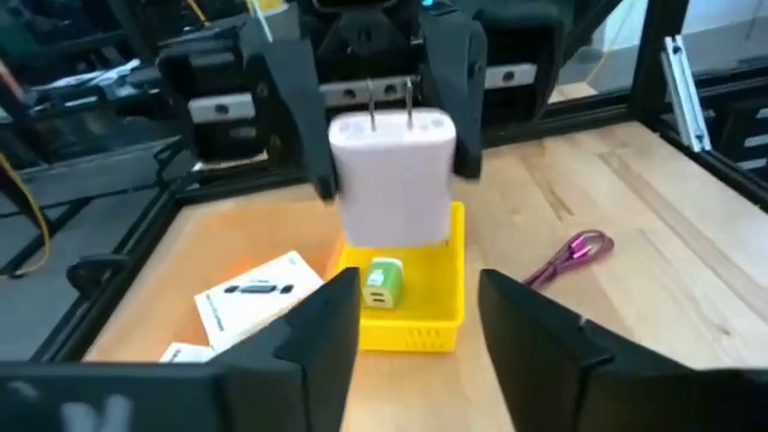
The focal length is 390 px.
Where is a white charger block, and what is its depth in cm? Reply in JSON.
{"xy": [393, 155], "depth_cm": 12.3}
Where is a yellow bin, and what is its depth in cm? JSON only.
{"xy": [412, 328], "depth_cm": 29.2}
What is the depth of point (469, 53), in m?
0.156
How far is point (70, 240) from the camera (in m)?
2.369
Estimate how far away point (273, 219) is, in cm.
44.6
